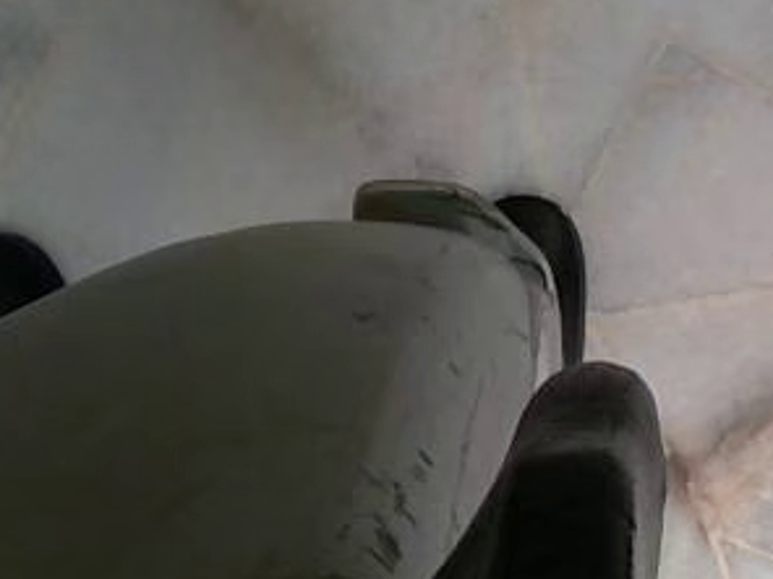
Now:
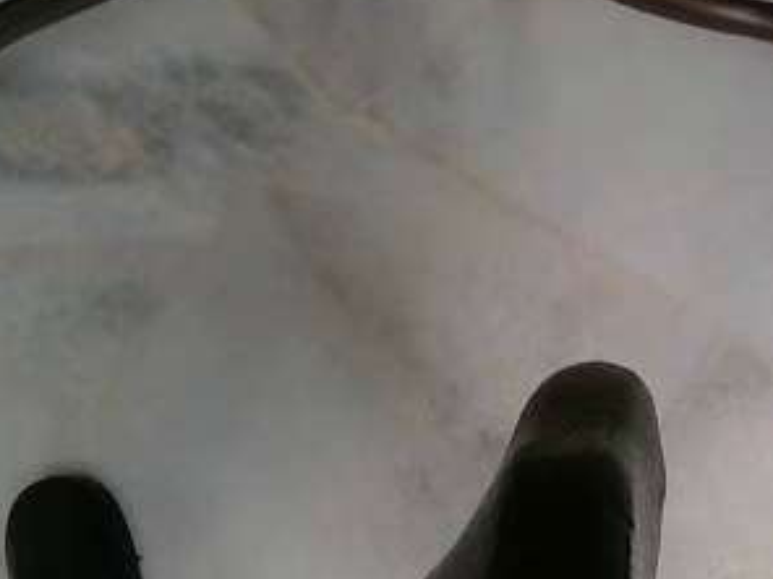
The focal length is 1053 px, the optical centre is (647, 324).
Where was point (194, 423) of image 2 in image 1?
[108, 172]
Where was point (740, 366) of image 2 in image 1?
[684, 67]
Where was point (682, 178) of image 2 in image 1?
out of view
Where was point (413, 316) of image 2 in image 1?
[329, 38]
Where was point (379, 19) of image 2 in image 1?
out of view
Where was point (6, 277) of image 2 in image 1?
out of view
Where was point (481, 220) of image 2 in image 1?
out of view
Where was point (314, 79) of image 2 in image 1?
out of view
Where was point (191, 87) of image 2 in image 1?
out of view
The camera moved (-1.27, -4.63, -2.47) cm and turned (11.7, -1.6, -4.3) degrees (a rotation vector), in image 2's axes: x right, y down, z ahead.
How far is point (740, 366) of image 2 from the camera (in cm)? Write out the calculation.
In image 1: (684, 67)
Lens distortion: small
With the camera's turn undone = (684, 67) rotated by (-11.7, 1.6, 4.3) degrees = (723, 291)
Disparity in y = 291 - 366 = -75 px
Pixels from centre = 291 - 324 = -33 px
Depth = (focal length * move down - pixels from centre * move ahead) / disparity = (1053 * (-4.63) - (-33) * (-2.47)) / (-75) = (-4875.39 - 81.51) / (-75) = -4956.9 / (-75) = 66.1 cm
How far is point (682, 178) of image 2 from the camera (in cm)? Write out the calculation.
In image 1: out of view, so can't triangulate
Estimated depth ≈ 66.5 cm
